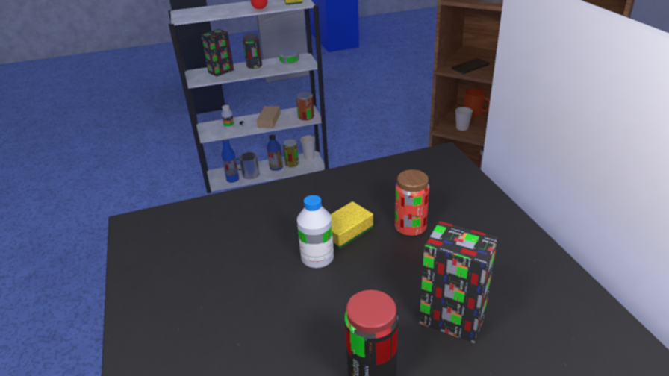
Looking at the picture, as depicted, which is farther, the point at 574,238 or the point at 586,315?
the point at 574,238

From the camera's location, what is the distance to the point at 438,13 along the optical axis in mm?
1913

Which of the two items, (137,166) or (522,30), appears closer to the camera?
(522,30)

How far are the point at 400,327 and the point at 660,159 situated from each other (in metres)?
0.51

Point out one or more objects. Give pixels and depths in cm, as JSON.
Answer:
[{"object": "bottle", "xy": [315, 233], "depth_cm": 93.9}, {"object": "sponge", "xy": [350, 224], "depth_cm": 102.9}, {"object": "box", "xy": [456, 280], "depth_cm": 77.5}, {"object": "jar", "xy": [371, 334], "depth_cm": 69.1}]

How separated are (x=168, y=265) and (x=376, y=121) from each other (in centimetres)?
200.7

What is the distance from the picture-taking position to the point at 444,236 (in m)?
0.78

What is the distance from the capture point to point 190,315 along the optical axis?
90.4 centimetres

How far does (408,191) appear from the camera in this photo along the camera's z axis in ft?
3.23

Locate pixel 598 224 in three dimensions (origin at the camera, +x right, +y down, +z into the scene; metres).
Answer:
(0.520, 0.073, 1.044)

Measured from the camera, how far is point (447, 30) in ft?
6.65

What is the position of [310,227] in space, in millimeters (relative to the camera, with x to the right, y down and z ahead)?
(-43, 70, 934)

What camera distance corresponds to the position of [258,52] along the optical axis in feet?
7.21

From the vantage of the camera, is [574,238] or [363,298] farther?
[574,238]

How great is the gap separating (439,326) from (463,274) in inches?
5.10

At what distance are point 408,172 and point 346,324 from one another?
1.277 feet

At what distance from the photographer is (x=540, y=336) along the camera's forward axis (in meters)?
0.83

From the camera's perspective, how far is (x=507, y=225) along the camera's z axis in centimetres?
105.9
